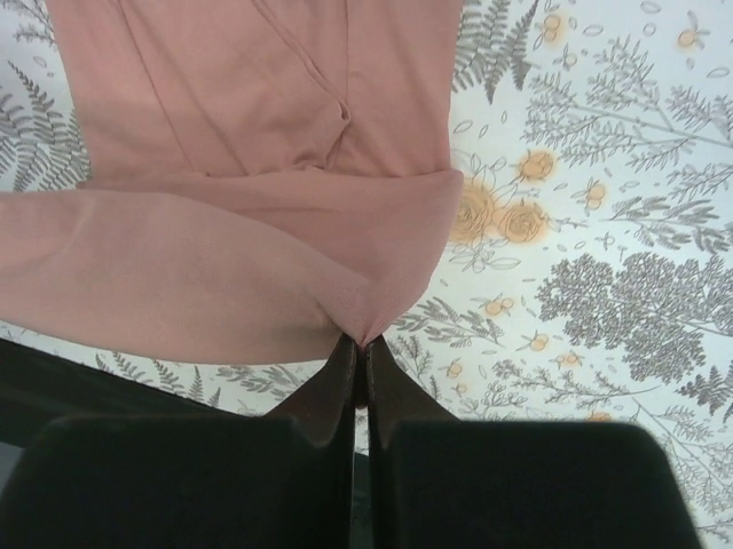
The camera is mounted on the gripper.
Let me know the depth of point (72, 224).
21.6 cm
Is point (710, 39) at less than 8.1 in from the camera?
no
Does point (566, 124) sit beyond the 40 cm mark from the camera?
no
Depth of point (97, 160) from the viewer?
30.9 cm
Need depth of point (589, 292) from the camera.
32.6 cm
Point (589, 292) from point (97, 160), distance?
36.1 cm
